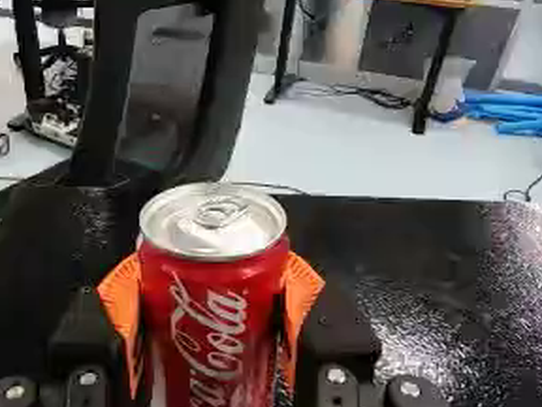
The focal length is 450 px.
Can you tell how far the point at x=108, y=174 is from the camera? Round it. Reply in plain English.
The depth is 49 centimeters.
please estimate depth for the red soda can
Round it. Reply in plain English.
17 centimeters, roughly.
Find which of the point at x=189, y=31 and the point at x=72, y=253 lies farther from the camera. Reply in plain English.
That's the point at x=189, y=31.
